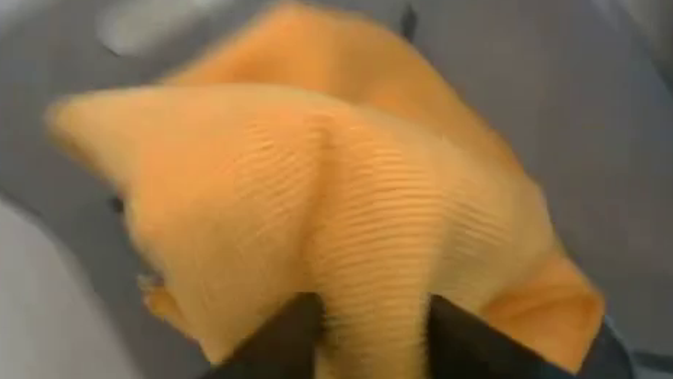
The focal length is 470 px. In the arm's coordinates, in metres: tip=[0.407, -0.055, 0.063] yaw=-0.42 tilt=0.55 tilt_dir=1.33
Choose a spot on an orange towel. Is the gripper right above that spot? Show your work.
Orange towel: pixel (363, 243)
Spot straight below the gripper: (374, 310)
Gap right in the image ≈ -0.001 m
Gap up in the image ≈ 0.013 m
Image right, in the arm's axes = (cos(yaw), sin(yaw)) = (cos(-0.42), sin(-0.42)) = (0.913, -0.408)
Image up, in the arm's axes = (-sin(yaw), cos(yaw)) = (0.408, 0.913)
Move = gap right × image right + gap up × image up = -0.001 × (0.913, -0.408) + 0.013 × (0.408, 0.913) = (0.004, 0.012) m
Goal = tip + move = (0.407, -0.055) + (0.004, 0.012) = (0.411, -0.043) m
Length of the move = √(0.004² + 0.012²) = 0.013 m
Lined up (within 0.02 m)? 0.013 < 0.02, so yes
